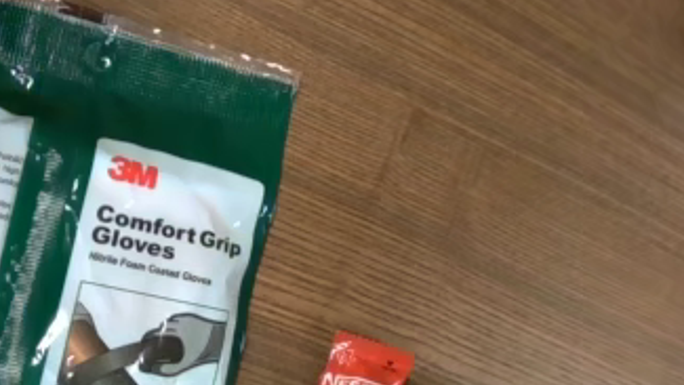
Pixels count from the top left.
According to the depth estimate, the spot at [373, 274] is 26 cm from the camera.
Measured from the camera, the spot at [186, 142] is 24 cm away.
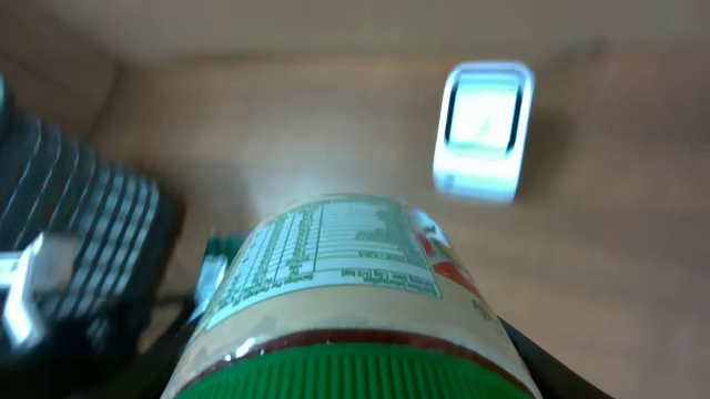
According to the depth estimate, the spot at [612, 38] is 41 cm from the camera.
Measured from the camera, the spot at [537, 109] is 43 cm away.
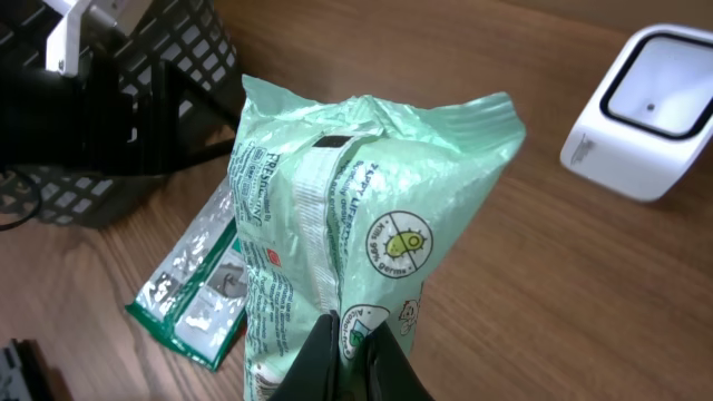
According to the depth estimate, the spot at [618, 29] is 42 cm from the camera.
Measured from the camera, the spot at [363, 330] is 8 cm away.
